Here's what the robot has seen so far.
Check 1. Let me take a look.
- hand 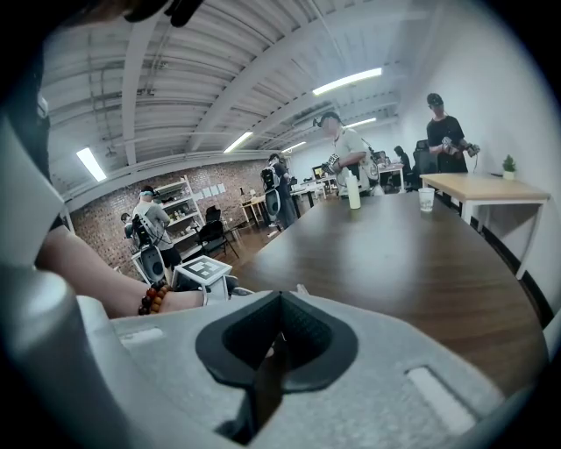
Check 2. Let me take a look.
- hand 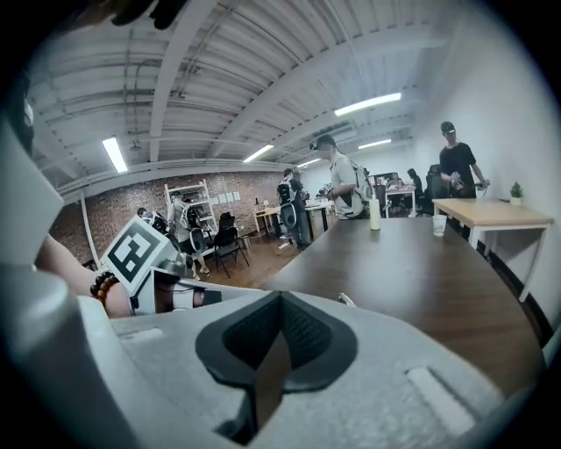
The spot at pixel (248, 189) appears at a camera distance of 5.1 m.
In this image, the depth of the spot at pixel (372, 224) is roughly 0.7 m.
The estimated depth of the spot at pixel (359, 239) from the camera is 0.7 m.
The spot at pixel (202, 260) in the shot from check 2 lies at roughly 2.5 m from the camera.
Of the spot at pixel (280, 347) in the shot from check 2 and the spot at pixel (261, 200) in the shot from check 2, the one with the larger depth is the spot at pixel (261, 200) in the shot from check 2.
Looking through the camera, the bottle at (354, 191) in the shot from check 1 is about 0.7 m away.
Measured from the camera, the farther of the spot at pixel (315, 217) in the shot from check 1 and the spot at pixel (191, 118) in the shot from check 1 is the spot at pixel (191, 118) in the shot from check 1.
